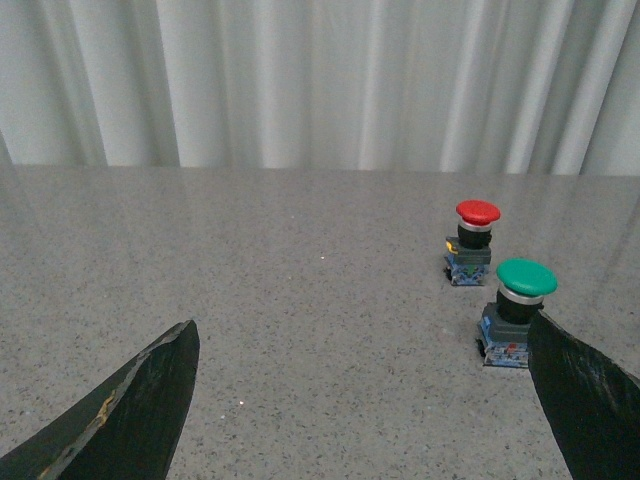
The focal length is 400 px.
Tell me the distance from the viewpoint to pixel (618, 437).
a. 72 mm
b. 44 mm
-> a.
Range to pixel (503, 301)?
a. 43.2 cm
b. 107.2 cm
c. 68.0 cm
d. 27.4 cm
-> d.
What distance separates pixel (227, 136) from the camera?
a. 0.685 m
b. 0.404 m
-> a.
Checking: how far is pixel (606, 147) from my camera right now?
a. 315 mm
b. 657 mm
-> b.
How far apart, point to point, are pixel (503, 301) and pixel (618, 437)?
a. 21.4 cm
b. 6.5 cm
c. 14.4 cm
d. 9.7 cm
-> a.
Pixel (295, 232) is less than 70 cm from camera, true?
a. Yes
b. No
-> a.
